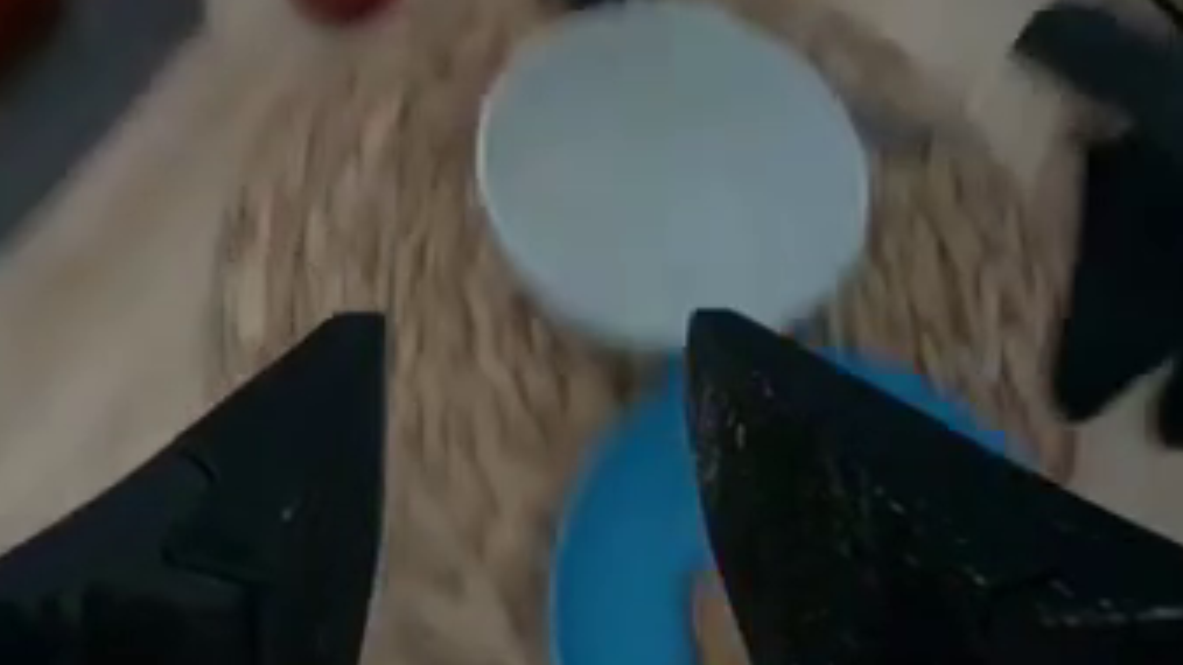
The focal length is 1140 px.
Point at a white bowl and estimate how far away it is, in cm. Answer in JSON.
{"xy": [666, 134], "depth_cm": 48.6}
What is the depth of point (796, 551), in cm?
8.3
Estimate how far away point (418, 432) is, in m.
0.457
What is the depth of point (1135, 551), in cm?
6.3
